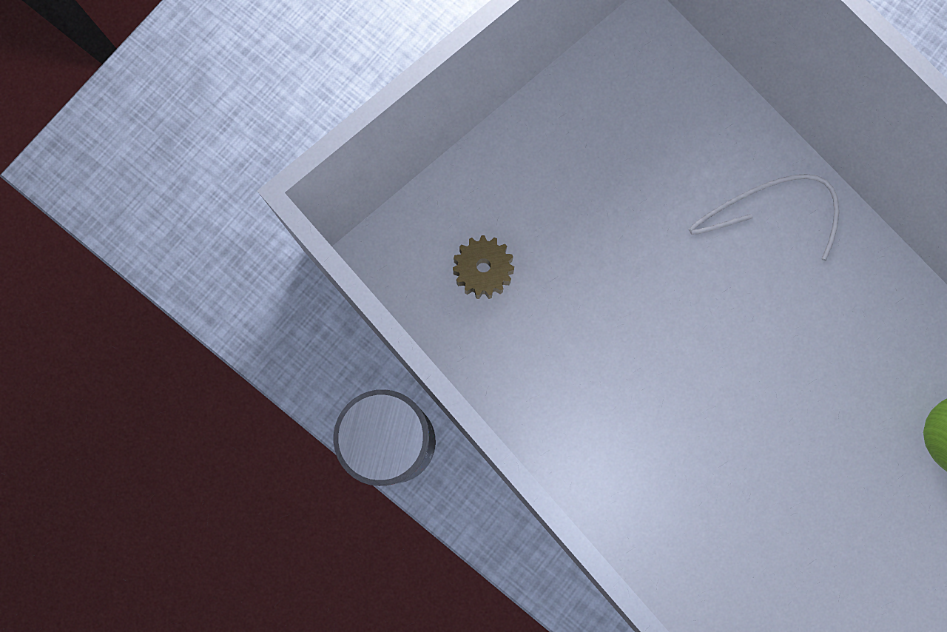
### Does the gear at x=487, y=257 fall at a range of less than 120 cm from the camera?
yes

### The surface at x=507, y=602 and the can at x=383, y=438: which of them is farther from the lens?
the surface at x=507, y=602

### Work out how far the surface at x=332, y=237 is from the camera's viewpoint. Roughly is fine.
75 cm

